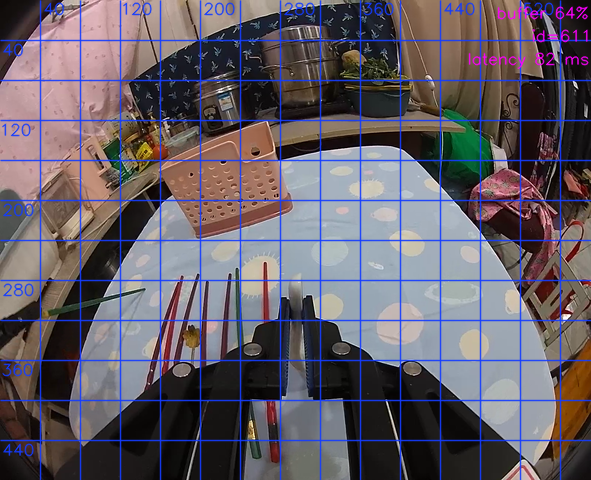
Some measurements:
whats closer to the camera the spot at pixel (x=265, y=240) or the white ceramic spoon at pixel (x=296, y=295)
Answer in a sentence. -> Comparing the spot at pixel (x=265, y=240) with the white ceramic spoon at pixel (x=296, y=295), the nearer to the camera is the white ceramic spoon at pixel (x=296, y=295).
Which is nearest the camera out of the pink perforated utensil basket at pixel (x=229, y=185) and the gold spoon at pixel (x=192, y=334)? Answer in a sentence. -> Between the pink perforated utensil basket at pixel (x=229, y=185) and the gold spoon at pixel (x=192, y=334), the one that comes first in depth is the gold spoon.
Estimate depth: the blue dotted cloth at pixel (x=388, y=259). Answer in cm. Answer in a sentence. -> Measured from the camera, the blue dotted cloth at pixel (x=388, y=259) is 26.0 centimeters away.
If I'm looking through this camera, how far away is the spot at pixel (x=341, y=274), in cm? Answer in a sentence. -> The camera's distance to the spot at pixel (x=341, y=274) comes out to 26.1 centimeters.
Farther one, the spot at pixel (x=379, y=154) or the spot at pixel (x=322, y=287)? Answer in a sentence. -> Of the spot at pixel (x=379, y=154) and the spot at pixel (x=322, y=287), the one with the larger depth is the spot at pixel (x=379, y=154).
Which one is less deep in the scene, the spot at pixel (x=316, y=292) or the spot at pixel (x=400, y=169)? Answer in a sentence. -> Between the spot at pixel (x=316, y=292) and the spot at pixel (x=400, y=169), the one that comes first in depth is the spot at pixel (x=316, y=292).
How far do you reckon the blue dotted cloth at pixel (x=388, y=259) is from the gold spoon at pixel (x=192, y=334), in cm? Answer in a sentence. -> The distance from the blue dotted cloth at pixel (x=388, y=259) to the gold spoon at pixel (x=192, y=334) is 24.9 centimeters.
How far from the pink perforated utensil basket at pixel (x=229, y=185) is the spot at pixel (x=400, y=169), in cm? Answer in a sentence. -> The actual distance between the spot at pixel (x=400, y=169) and the pink perforated utensil basket at pixel (x=229, y=185) is close to 32.9 centimeters.
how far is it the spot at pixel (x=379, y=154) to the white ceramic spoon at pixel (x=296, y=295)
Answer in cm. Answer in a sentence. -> The distance separating the spot at pixel (x=379, y=154) and the white ceramic spoon at pixel (x=296, y=295) is roughly 47.2 centimeters.
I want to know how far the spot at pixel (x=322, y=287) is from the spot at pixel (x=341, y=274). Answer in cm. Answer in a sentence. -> The direct distance between the spot at pixel (x=322, y=287) and the spot at pixel (x=341, y=274) works out to 2.7 centimeters.
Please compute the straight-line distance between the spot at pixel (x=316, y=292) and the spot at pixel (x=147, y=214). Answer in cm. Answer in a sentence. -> The actual distance between the spot at pixel (x=316, y=292) and the spot at pixel (x=147, y=214) is close to 73.0 centimeters.
